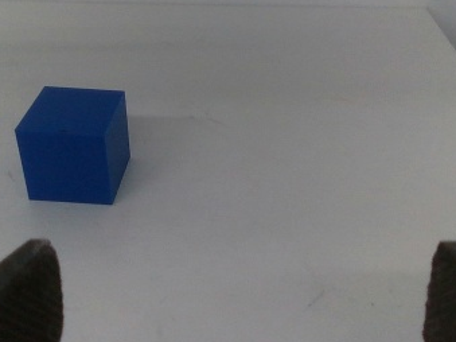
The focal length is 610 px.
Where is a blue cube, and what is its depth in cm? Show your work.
Location: (73, 146)
Edge pixels: (68, 202), (76, 88)
Size in pixels = sqrt((76 - 68)**2 + (202 - 88)**2) = 114 px
Real size ~ 6.9 cm
Depth = focal length * real size / size in pixels = 610 * 6.9 / 114 = 36.9 cm
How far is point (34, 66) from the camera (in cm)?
51.4
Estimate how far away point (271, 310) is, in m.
0.296
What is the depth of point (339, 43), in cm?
56.0
